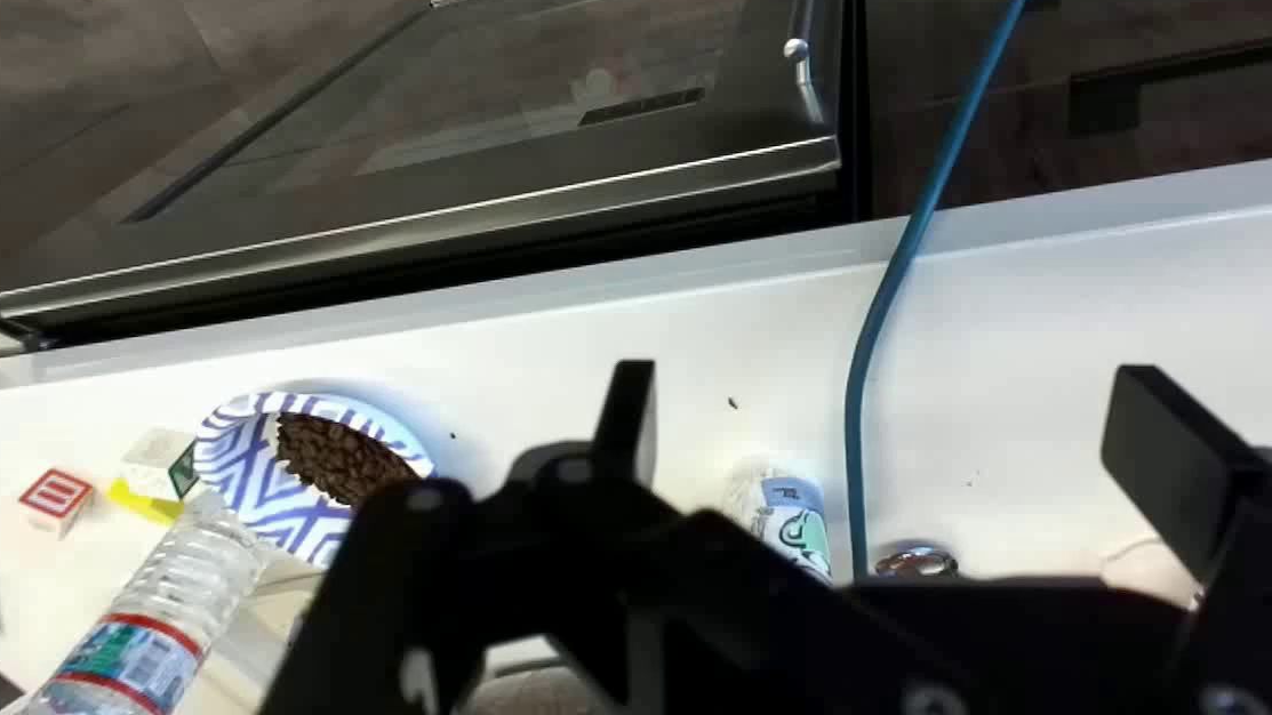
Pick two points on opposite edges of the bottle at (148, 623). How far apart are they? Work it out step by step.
Actual span ≈ 6.3 cm
Opposite edges: (115, 597), (201, 666)
Apparent span = √((201 - 115)² + (666 - 597)²) = 110 px
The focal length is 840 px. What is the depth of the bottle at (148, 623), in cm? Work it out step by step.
Depth = focal length × actual span / apparent span = 840 × 6.3 / 110 = 48.1 cm
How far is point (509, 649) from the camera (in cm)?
62.5
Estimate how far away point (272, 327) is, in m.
0.481
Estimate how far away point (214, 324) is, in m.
0.522
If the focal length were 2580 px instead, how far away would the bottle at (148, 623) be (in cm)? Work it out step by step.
Depth = focal length × actual span / apparent span = 2580 × 6.3 / 110 = 147.8 cm
